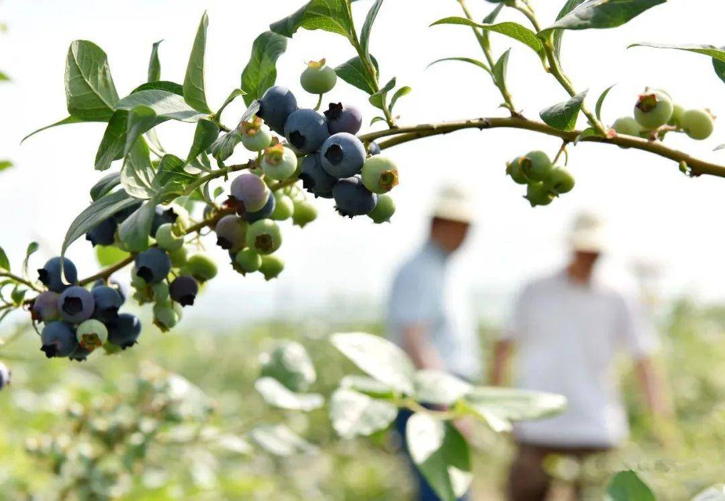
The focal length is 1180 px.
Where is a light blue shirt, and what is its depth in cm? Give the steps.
Position in the image: (436, 310)
Edges: (409, 259), (473, 379)
Size in the image = √((473 - 409)² + (379 - 259)²) = 136 px
Real size ≈ 52.1 cm
Depth = focal length × real size / size in the image = 1180 × 52.1 / 136 = 452.0 cm
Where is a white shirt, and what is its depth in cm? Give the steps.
Position in the image: (576, 357)
Edges: (564, 271), (582, 445)
Size in the image = √((582 - 564)² + (445 - 271)²) = 175 px
Real size ≈ 70.5 cm
Depth = focal length × real size / size in the image = 1180 × 70.5 / 175 = 475.4 cm
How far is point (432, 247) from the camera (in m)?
4.595
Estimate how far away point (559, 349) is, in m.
4.771
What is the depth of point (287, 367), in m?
2.564
